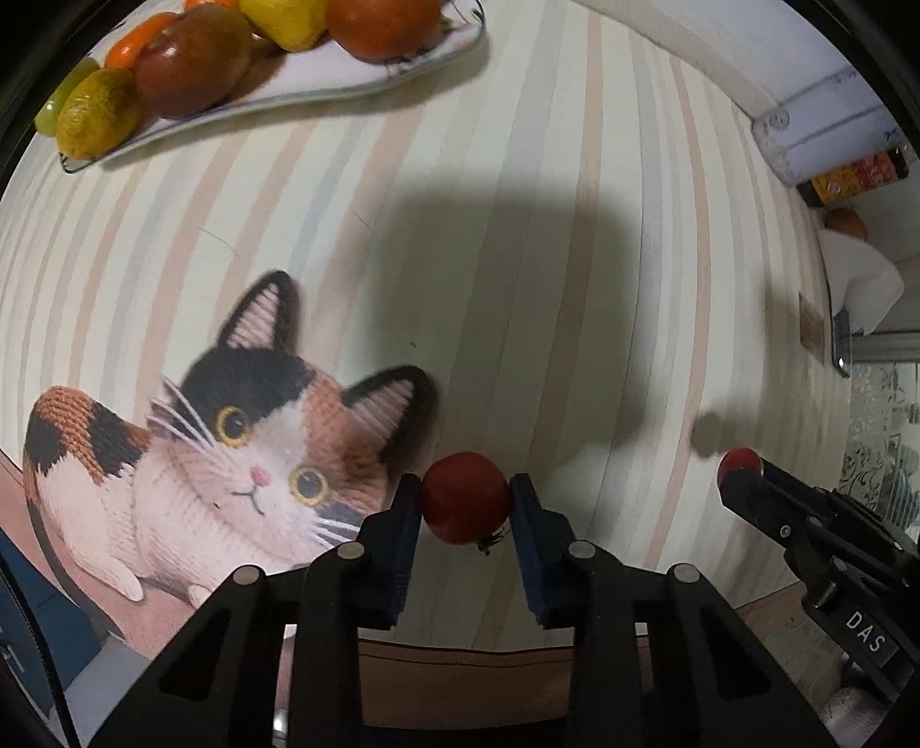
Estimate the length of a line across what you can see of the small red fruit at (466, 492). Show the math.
True span ≈ 3.2 cm
Edge pixels: (453, 545), (477, 453)
Span in the image = √((477 − 453)² + (545 − 453)²) = 95 px
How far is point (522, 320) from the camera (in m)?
0.139
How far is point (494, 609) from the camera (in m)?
0.139
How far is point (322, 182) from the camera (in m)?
0.121
